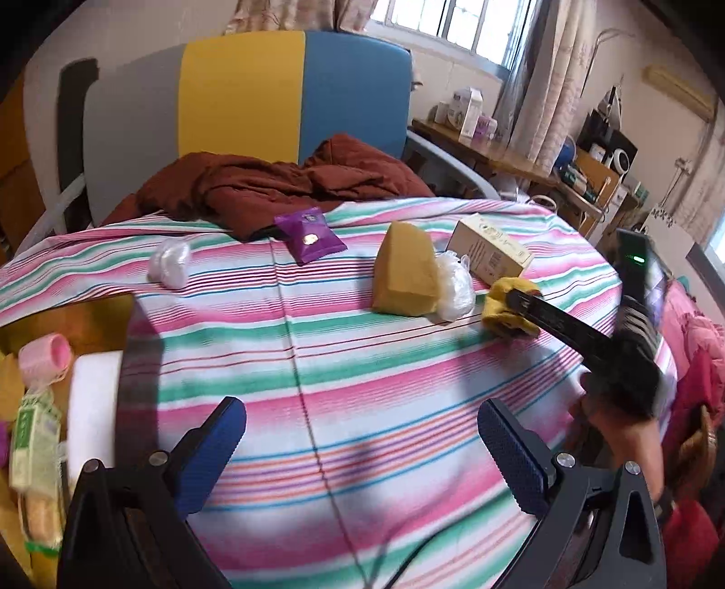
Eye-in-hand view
| chair visible | Yes. |
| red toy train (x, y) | Not in frame. |
| the point at column 508, row 263 distance from the small white wad at column 169, row 267 (mm) | 347 |
| lens-to-point at column 441, row 224 distance (mm) | 376 |
| maroon garment (x, y) | column 281, row 181 |
